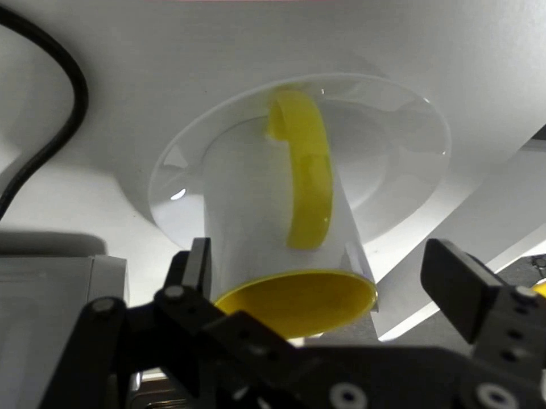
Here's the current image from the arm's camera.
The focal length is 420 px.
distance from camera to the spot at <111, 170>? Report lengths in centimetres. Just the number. 24.0
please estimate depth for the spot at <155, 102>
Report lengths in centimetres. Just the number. 20.5
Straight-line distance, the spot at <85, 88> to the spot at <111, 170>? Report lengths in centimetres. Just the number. 6.4
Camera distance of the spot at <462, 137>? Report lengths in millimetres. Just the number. 265
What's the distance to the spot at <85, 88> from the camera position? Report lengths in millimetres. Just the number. 187
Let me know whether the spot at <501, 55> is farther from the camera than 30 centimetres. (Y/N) N
